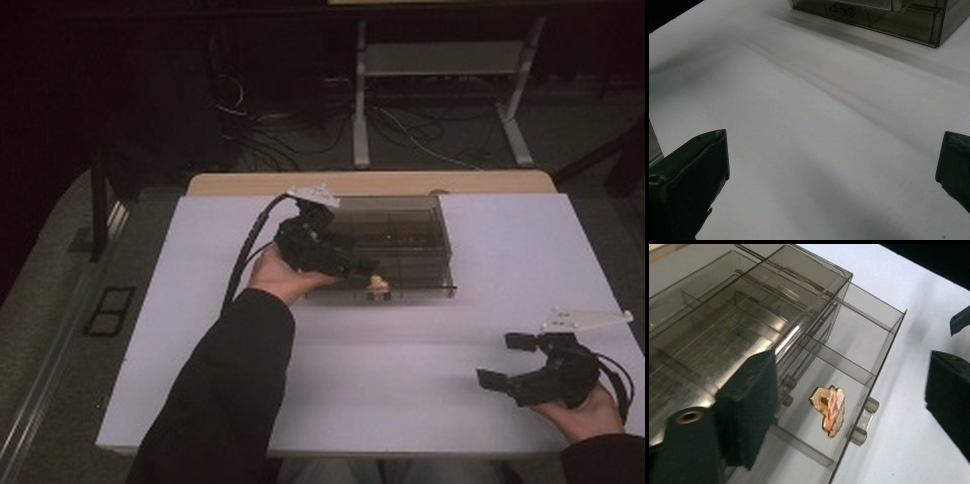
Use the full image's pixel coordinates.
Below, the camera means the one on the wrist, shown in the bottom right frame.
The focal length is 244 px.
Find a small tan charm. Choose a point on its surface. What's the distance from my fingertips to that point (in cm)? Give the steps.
Where the fingertips would meet: at (852, 367), depth: about 11.4 cm
Small tan charm: at (829, 410), depth: about 16.9 cm
Ahead = object depth - fingertip depth = 16.9 - 11.4 = 5.5 cm
Right of the fingertips: about -1.1 cm
Down from the fingertips: about 3.4 cm
Total distance = sqrt(ahead^2 + right^2 + down^2) = sqrt(5.5^2 + (-1.1)^2 + 3.4^2) = 6.6 cm
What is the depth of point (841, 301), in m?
0.23
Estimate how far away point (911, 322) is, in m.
0.37
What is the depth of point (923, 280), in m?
0.45
